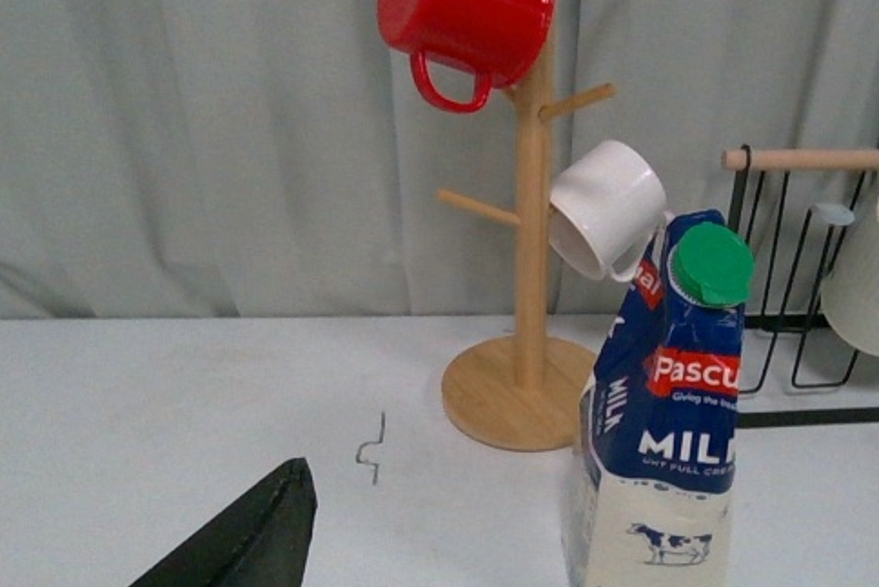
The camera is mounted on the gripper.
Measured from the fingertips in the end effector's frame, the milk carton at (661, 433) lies 4.4 cm to the right, 11.6 cm down and 14.9 cm forward.
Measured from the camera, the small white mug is 45.5 cm away.
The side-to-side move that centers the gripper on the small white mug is 3.8 cm to the right.
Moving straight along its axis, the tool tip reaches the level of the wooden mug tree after 34.1 cm.
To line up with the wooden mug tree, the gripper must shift left.
